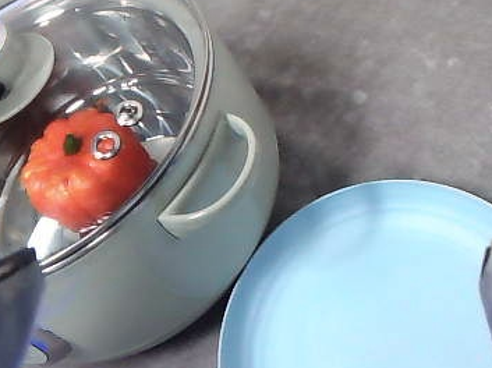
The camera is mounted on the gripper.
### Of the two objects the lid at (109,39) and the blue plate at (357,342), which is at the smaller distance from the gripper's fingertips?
The blue plate

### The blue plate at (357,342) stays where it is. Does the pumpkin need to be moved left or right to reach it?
Right

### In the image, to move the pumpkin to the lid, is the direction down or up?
Up

